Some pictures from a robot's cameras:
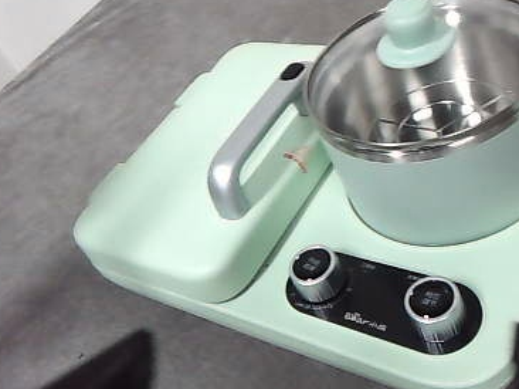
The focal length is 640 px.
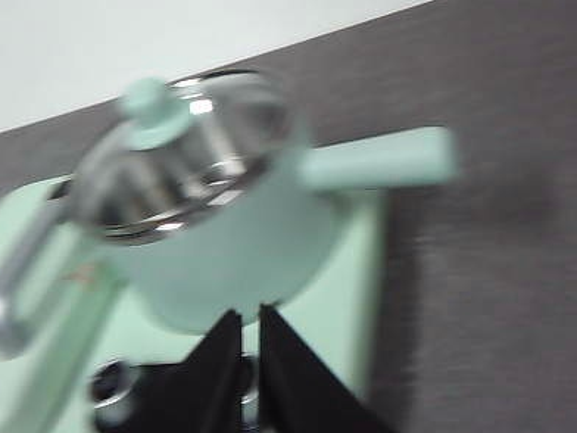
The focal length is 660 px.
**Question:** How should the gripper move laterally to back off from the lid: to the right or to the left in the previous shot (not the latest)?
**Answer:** Left.

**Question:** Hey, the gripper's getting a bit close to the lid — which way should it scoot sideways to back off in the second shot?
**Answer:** Right.

